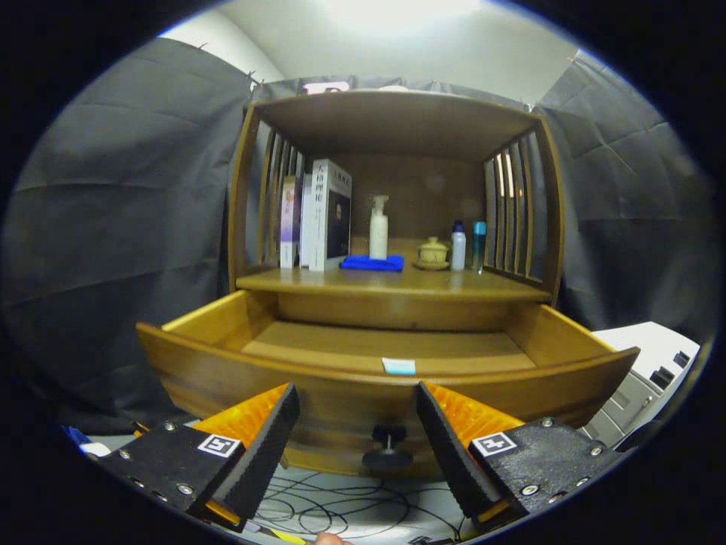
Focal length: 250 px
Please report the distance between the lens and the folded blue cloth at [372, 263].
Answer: 0.548 metres.
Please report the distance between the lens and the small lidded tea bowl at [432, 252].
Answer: 0.552 metres.
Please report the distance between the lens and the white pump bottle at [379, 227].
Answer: 0.576 metres.
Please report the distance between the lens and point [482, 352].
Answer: 0.362 metres.
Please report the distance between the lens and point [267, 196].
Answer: 0.454 metres.
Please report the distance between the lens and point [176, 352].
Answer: 0.153 metres.
